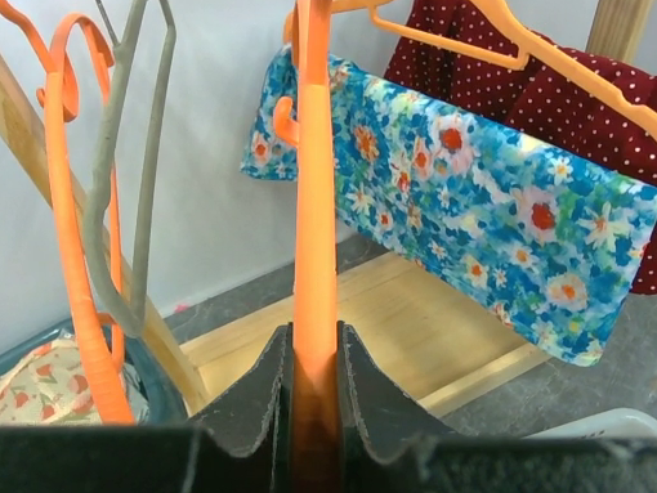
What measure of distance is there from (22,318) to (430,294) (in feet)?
1.906

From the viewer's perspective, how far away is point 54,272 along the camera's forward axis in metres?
0.658

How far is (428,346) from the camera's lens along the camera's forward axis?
0.701m

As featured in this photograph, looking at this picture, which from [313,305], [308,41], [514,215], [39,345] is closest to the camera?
[313,305]

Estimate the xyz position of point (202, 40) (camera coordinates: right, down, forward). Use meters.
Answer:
(-0.137, -0.224, 0.558)

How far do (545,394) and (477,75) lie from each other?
41.2cm

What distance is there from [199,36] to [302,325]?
517mm

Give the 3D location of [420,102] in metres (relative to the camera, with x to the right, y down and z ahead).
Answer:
(0.082, -0.129, 0.459)

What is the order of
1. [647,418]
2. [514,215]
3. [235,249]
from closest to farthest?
[514,215], [647,418], [235,249]

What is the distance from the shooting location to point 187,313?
78.7 centimetres

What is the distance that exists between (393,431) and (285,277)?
0.749m

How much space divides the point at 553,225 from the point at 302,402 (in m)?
0.338

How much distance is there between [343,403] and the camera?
96 millimetres

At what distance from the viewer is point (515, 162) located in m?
0.390

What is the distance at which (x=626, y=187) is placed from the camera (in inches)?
13.41

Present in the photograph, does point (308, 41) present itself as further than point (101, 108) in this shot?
No

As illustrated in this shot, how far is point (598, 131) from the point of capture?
399 mm

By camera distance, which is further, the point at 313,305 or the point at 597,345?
the point at 597,345

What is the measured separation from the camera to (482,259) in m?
0.471

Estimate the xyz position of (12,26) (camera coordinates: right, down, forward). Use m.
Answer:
(-0.291, -0.202, 0.468)

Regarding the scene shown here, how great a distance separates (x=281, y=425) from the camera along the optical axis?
0.086m

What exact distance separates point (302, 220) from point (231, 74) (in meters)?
0.512

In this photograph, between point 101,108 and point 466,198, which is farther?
point 101,108
